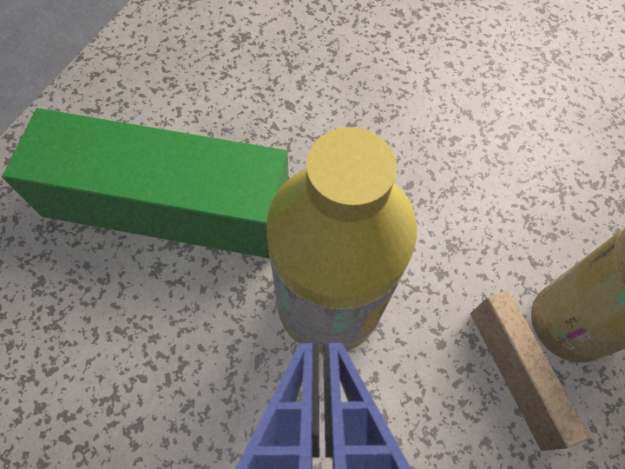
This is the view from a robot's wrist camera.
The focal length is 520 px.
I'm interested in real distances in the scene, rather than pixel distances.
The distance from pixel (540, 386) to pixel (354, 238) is 145 mm.
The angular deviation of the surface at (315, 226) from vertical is 31°.
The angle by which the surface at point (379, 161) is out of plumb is 90°.
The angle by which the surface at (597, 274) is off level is 90°.
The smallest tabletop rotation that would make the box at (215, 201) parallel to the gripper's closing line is 11°.
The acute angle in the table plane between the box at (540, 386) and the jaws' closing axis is 69°.
